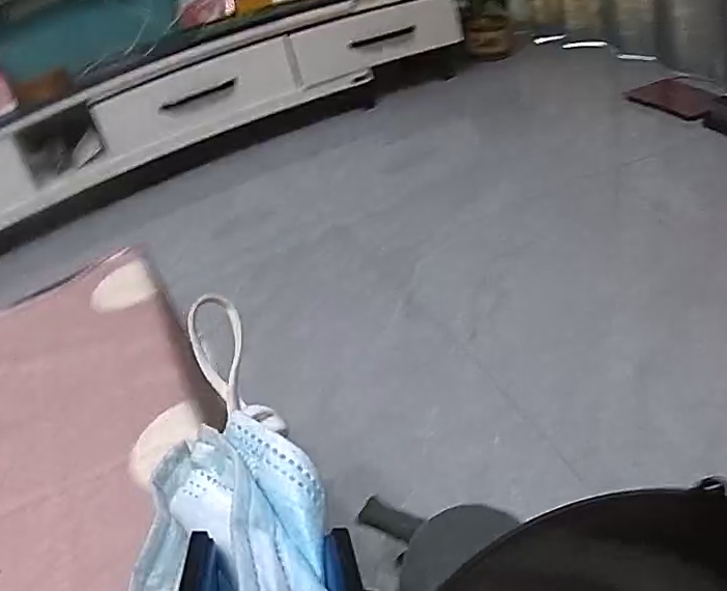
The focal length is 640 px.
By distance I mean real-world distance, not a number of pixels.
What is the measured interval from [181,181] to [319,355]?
1.01 m

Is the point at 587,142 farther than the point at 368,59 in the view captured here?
No

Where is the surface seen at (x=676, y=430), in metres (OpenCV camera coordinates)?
(0.432, 0.167, 0.784)

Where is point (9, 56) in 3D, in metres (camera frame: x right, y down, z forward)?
(-1.067, -0.797, 1.693)

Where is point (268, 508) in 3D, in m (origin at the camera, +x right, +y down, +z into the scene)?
(-0.018, 0.041, 0.117)

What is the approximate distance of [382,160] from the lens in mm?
1660

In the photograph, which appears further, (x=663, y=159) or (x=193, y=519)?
(x=663, y=159)

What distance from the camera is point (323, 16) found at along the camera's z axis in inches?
72.41

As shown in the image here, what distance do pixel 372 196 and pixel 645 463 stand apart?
0.93 metres

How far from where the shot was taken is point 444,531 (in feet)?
1.54

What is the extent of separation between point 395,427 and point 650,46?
75.88 inches

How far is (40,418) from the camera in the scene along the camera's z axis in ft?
1.20

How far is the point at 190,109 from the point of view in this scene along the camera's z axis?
5.838 feet

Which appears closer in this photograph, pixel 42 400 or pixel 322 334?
pixel 42 400

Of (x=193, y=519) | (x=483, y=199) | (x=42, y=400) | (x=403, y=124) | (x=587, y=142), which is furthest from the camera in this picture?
(x=403, y=124)

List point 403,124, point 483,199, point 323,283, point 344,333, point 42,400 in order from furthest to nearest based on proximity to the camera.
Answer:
point 403,124, point 483,199, point 323,283, point 344,333, point 42,400

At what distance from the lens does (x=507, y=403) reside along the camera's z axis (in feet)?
2.90

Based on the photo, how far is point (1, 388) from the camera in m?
0.40

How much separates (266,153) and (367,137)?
0.30 m

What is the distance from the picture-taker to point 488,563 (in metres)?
0.24

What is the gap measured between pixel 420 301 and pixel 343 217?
1.286 ft

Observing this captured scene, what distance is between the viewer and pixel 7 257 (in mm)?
1714

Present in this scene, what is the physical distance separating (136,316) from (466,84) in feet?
6.15
